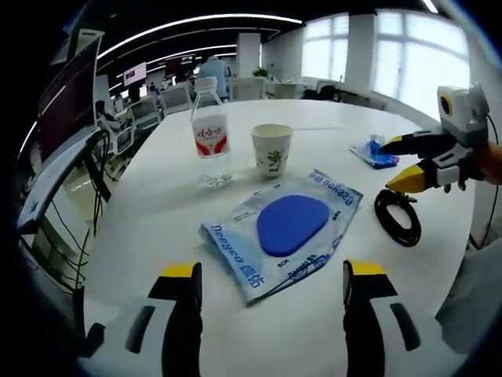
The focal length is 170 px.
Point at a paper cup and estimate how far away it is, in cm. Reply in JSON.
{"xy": [271, 137], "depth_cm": 24.1}
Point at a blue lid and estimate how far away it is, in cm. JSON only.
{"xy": [292, 219], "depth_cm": 21.3}
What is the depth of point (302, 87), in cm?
277.6
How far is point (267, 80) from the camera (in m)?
2.874
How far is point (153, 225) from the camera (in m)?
0.209
